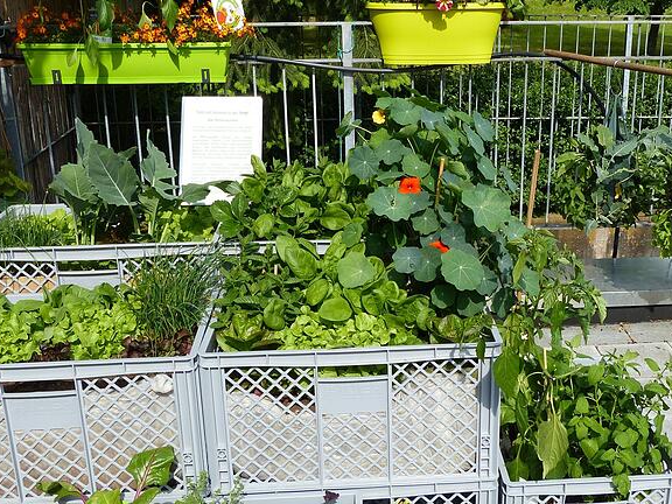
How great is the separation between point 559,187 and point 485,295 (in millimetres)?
1650

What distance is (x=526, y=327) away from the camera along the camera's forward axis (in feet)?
7.18

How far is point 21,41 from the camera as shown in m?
3.21

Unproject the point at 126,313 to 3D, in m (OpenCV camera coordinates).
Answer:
(-0.64, 0.19, 2.30)

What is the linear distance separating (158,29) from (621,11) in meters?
8.31

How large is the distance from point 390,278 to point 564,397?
26.1 inches

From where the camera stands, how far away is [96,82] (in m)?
3.24

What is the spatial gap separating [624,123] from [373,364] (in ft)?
7.33

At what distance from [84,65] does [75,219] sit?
75 cm

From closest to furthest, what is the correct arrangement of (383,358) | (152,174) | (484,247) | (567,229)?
1. (383,358)
2. (484,247)
3. (152,174)
4. (567,229)

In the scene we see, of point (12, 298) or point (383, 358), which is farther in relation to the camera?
point (12, 298)

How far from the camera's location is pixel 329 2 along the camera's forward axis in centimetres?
507

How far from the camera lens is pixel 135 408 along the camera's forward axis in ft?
6.69

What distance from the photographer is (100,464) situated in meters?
2.07

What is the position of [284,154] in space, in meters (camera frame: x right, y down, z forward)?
(-0.44, -0.83, 6.43)

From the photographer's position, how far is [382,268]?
235 cm

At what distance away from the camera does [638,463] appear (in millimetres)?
2111

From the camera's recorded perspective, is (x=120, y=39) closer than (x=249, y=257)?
No

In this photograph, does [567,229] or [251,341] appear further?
[567,229]

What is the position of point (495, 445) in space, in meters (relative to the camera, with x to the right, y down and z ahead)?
(0.45, 0.54, 2.10)

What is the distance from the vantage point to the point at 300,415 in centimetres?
205

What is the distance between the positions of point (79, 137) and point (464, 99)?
14.9ft

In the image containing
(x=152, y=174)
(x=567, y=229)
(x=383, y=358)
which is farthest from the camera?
(x=567, y=229)
